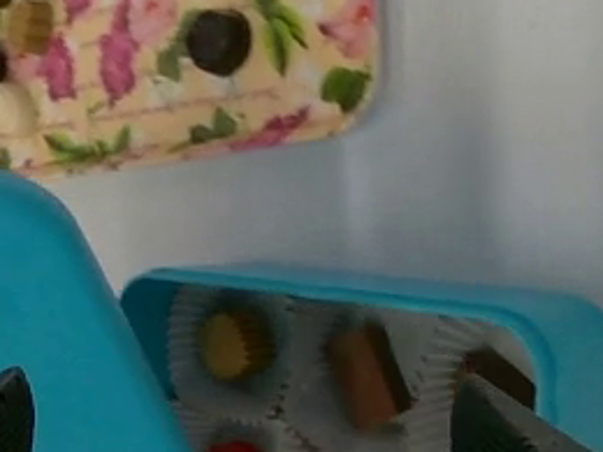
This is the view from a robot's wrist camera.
Prompt: What's the z-distance of the point at (91, 56) from the camera?
A: 10 inches B: 18 inches C: 5 inches D: 3 inches
Response: B

Prompt: More than 42 inches between the camera and the point at (124, 272)?
A: No B: Yes
Response: A

Prompt: Quick one: the point at (490, 121) nearer the lens than the point at (172, 61)?
A: Yes B: No
Response: A

Prompt: In this image, is the point at (432, 59) over 6 inches away from the camera?
A: No B: Yes
Response: B

Prompt: Find out if the point at (369, 209) is farther than 7 inches from the camera
A: Yes B: No
Response: A

